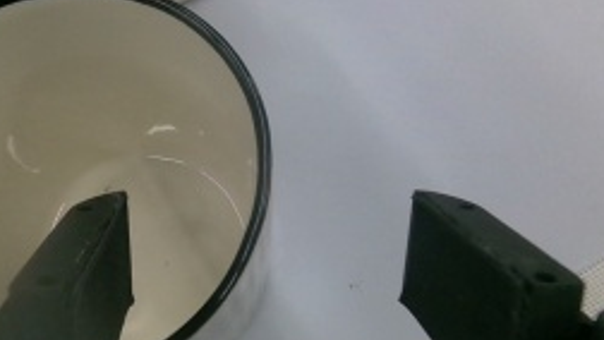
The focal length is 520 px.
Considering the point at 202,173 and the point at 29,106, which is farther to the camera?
the point at 202,173

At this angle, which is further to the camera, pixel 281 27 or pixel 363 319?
pixel 281 27

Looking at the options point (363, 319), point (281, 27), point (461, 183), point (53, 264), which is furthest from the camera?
point (281, 27)

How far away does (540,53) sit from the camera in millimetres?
227

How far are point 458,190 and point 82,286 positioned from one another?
161mm

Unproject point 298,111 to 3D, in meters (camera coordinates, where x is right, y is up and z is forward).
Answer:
(-0.002, 0.023, 0.213)

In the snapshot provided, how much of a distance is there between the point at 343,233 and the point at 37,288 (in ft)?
0.457

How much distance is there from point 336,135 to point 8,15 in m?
0.129

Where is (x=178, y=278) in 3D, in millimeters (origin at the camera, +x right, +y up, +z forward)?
(-45, -40, 185)

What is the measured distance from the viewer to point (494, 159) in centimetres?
20.9

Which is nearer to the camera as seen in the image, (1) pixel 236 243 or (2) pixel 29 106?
(2) pixel 29 106

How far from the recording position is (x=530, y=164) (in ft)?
0.685

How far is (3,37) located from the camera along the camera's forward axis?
0.113 meters

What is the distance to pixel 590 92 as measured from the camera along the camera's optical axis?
0.727 ft

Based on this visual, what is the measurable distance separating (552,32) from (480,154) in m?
0.064

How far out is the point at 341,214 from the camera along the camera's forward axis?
0.648 feet

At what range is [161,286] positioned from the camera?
184 mm

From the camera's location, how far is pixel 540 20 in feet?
0.766

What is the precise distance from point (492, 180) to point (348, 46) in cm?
7.8

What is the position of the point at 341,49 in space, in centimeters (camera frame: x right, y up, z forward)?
(1.5, 5.0, 22.5)

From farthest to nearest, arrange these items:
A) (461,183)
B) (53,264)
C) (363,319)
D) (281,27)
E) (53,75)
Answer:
(281,27), (461,183), (363,319), (53,75), (53,264)

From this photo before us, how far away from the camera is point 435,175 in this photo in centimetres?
20.5

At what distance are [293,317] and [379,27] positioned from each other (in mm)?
126
